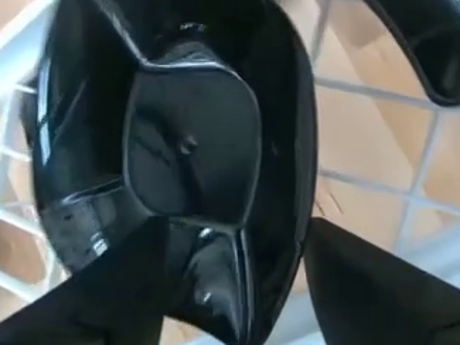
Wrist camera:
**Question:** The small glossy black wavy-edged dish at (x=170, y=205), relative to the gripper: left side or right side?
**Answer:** Left

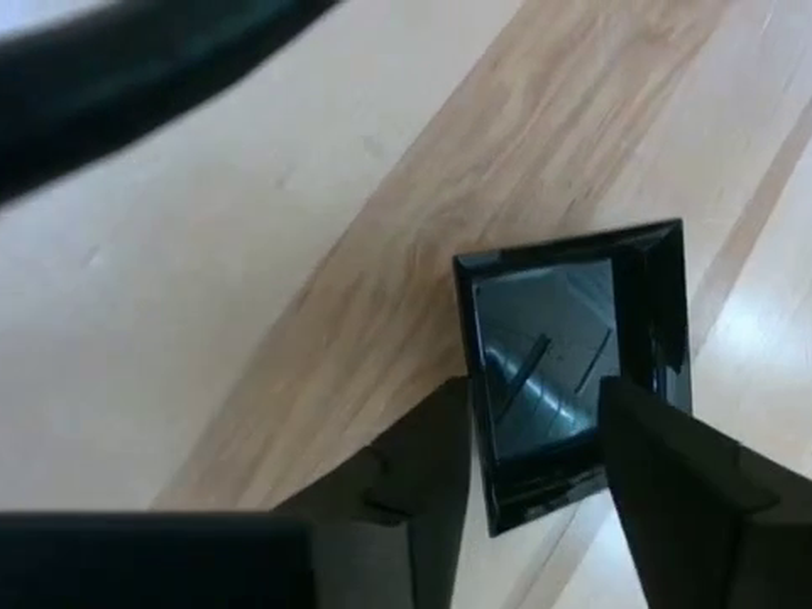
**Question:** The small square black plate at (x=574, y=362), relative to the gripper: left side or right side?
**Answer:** Right

